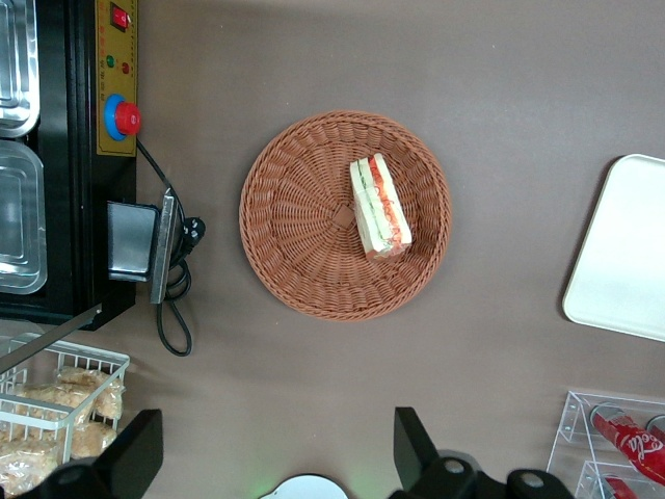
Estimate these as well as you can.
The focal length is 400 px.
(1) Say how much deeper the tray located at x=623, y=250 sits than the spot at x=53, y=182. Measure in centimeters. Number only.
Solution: 13.5
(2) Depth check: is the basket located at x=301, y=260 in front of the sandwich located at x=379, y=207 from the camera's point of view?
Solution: Nope
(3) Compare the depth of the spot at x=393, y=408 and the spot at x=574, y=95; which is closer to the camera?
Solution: spot at x=574, y=95
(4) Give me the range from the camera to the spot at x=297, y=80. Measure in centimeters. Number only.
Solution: 56.9
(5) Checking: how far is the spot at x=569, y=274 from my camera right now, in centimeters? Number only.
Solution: 62.1
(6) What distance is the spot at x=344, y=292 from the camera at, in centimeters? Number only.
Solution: 60.6
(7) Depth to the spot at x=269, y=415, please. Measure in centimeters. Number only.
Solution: 67.7
